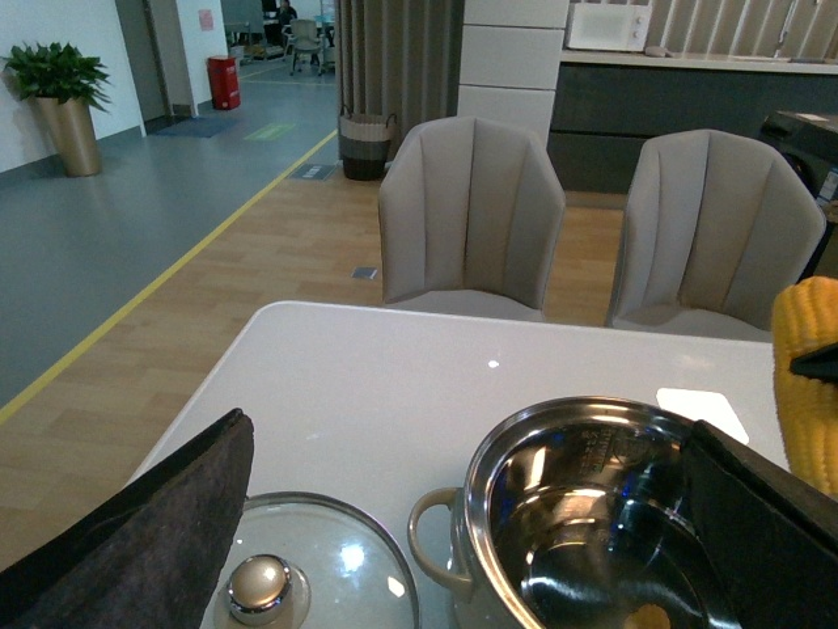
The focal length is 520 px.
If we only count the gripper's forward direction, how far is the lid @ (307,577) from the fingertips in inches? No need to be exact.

8

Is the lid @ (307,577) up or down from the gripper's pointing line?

down

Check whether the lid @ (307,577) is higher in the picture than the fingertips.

no

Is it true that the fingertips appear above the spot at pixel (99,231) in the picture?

no

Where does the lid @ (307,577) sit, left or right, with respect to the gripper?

left

